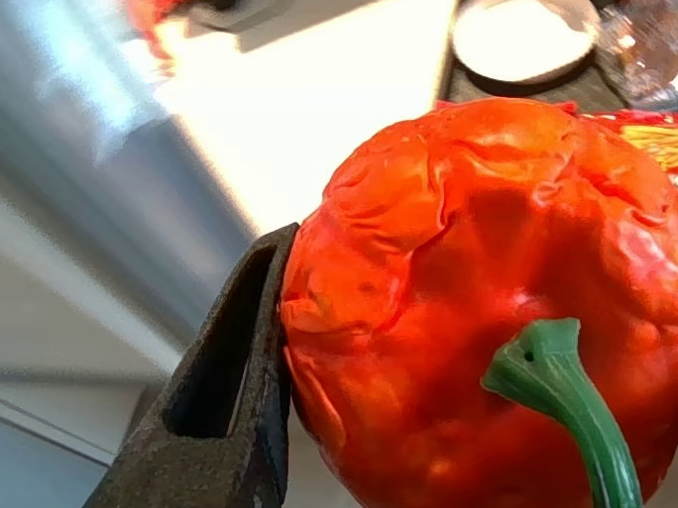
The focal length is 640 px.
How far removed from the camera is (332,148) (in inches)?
19.88

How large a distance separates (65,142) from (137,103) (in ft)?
0.13

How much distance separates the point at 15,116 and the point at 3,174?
3.7 centimetres

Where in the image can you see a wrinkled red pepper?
(491,304)

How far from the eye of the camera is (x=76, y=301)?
1.313 ft

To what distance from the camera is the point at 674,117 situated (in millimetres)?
372

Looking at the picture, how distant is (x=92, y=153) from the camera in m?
0.32

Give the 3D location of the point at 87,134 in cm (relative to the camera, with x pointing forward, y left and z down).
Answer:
(31.1, 11.2, -5.4)

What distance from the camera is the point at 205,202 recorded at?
37.9 centimetres

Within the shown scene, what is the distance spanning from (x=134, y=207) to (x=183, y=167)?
36mm

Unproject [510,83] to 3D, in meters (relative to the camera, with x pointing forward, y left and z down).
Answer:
(0.468, -0.129, -0.128)

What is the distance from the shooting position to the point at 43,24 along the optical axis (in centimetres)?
27.9

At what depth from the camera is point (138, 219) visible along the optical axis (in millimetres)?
347

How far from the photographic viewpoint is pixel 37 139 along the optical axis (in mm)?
297
